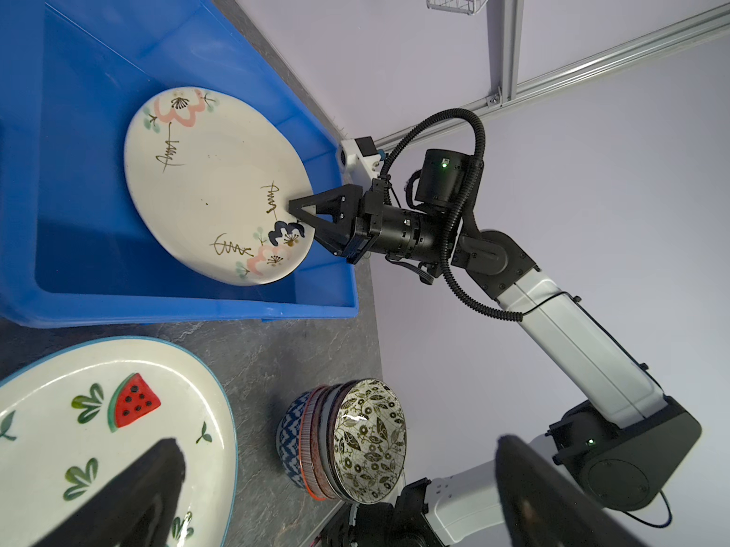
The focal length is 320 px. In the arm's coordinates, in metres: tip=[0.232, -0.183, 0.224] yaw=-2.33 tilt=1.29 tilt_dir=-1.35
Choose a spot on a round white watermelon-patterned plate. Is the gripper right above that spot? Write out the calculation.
Round white watermelon-patterned plate: pixel (3, 475)
Going straight down, the gripper lands at: (17, 457)
Gap right in the picture ~ -0.003 m
Gap up in the picture ~ -0.007 m
Picture right, in the arm's axes = (cos(yaw), sin(yaw)) = (cos(-2.33), sin(-2.33)) = (-0.688, -0.725)
Picture up, in the arm's axes = (-sin(yaw), cos(yaw)) = (0.725, -0.688)
Move = gap right * picture right + gap up * picture up = -0.003 * (-0.688, -0.725) + (-0.007) * (0.725, -0.688) = (-0.003, 0.007) m
Goal = tip + move = (0.232, -0.183) + (-0.003, 0.007) = (0.229, -0.176) m
Length of the move = sqrt((-0.003)**2 + 0.007**2) = 0.008 m
Lined up (within 0.02 m)? 0.008 < 0.02, so yes
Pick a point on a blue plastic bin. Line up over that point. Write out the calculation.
Blue plastic bin: pixel (65, 260)
Going straight down, the gripper lands at: (17, 457)
Gap right in the picture ~ -0.007 m (measured parallel to the ground, though from here the point appears right of the landing spot)
Gap up in the picture ~ 0.112 m
Picture right, in the arm's axes = (cos(yaw), sin(yaw)) = (cos(-2.33), sin(-2.33)) = (-0.688, -0.725)
Picture up, in the arm's axes = (-sin(yaw), cos(yaw)) = (0.725, -0.688)
Move = gap right * picture right + gap up * picture up = -0.007 * (-0.688, -0.725) + 0.112 * (0.725, -0.688) = (0.086, -0.072) m
Goal = tip + move = (0.232, -0.183) + (0.086, -0.072) = (0.318, -0.255) m
Length of the move = sqrt(0.086**2 + (-0.072)**2) = 0.112 m
Lined up already (within 0.02 m)? 0.112 >= 0.02, so no
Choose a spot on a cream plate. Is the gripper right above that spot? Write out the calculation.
Cream plate: pixel (215, 170)
Going straight down, the gripper lands at: (17, 457)
Gap right in the picture ~ 0.076 m
Gap up in the picture ~ 0.246 m
Picture right, in the arm's axes = (cos(yaw), sin(yaw)) = (cos(-2.33), sin(-2.33)) = (-0.688, -0.725)
Picture up, in the arm's axes = (-sin(yaw), cos(yaw)) = (0.725, -0.688)
Move = gap right * picture right + gap up * picture up = 0.076 * (-0.688, -0.725) + 0.246 * (0.725, -0.688) = (0.126, -0.224) m
Goal = tip + move = (0.232, -0.183) + (0.126, -0.224) = (0.358, -0.407) m
Length of the move = sqrt(0.126**2 + (-0.224)**2) = 0.257 m
Lined up (within 0.02 m)? 0.257 >= 0.02, so no
